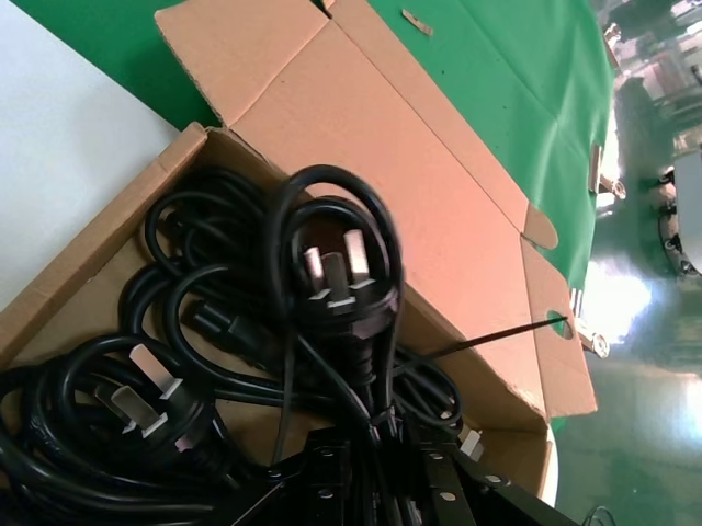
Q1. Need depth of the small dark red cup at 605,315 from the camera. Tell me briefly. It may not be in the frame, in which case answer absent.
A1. absent

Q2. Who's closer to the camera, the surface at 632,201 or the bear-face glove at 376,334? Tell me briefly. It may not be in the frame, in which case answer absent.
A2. absent

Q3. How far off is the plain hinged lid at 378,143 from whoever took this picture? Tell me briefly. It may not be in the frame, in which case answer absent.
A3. The z-distance from the camera to the plain hinged lid at 378,143 is 25.2 centimeters.

